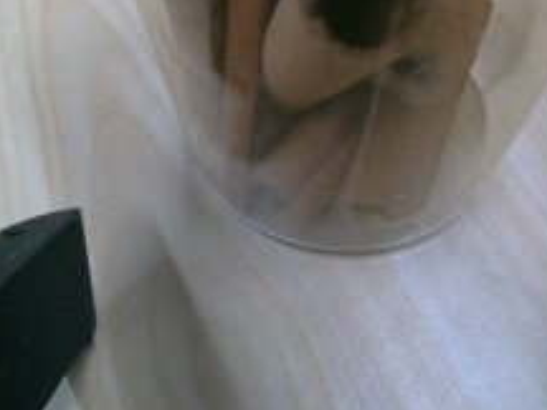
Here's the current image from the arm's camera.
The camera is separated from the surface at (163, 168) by 111 mm.
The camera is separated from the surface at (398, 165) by 78 mm.
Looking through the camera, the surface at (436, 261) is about 99 mm away.
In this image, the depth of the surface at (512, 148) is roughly 109 mm.
